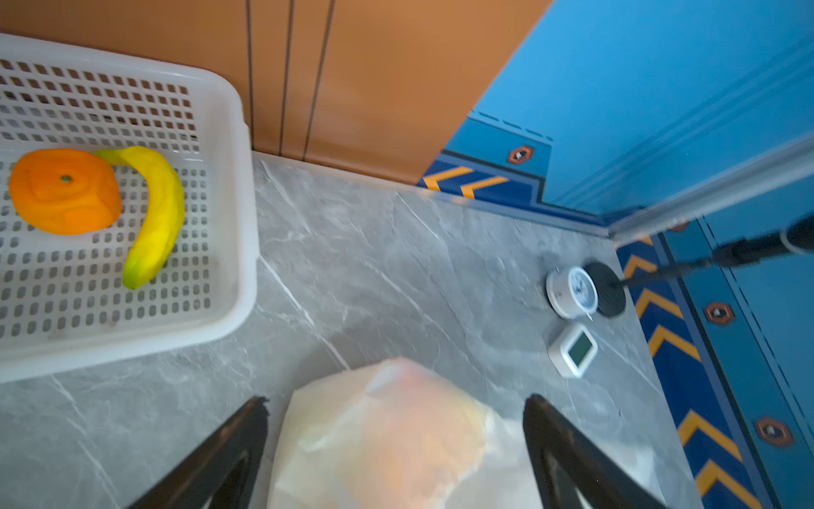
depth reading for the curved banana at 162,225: 11.6 inches
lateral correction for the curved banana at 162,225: left
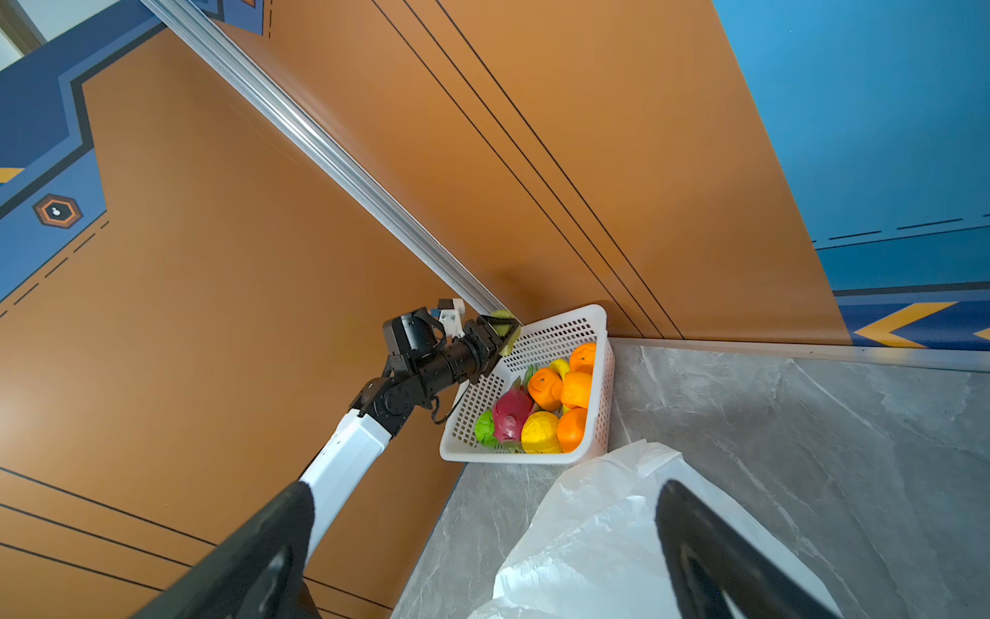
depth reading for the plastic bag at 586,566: 9.4 inches
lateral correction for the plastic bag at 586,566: right
